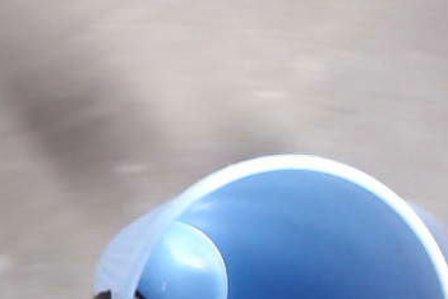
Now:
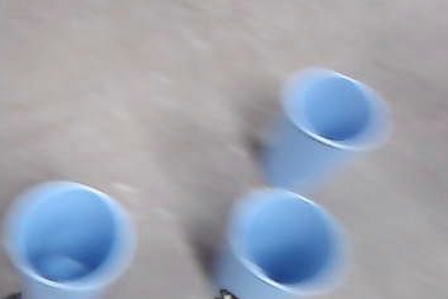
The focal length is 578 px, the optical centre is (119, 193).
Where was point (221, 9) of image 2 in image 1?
out of view
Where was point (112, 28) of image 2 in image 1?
out of view
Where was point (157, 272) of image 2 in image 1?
hidden
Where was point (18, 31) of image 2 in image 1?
out of view
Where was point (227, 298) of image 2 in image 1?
on the gripper
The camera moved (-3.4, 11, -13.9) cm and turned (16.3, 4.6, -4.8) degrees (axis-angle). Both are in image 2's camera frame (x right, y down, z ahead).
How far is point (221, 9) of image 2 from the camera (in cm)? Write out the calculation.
In image 1: out of view, so can't triangulate
Depth ~ 71.5 cm
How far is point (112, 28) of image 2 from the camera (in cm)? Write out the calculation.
In image 1: out of view, so can't triangulate
Depth ~ 67.6 cm
